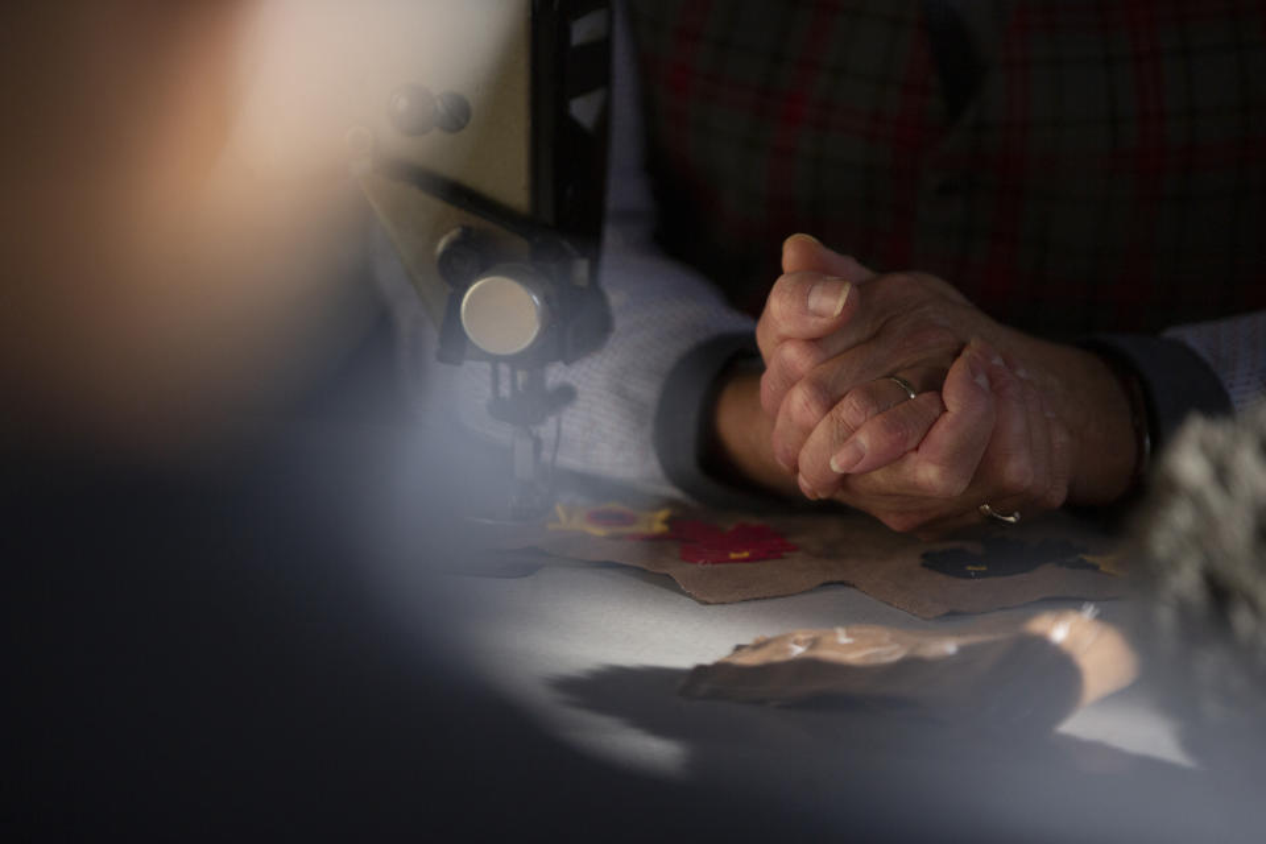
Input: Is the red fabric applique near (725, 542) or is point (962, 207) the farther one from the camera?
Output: Point (962, 207)
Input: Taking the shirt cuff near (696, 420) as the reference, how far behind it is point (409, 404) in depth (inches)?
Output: 4.9 inches
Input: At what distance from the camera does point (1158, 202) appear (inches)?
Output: 36.6 inches
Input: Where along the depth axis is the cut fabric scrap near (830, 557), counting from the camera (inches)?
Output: 27.6 inches
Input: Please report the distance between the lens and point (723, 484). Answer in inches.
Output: 31.1 inches
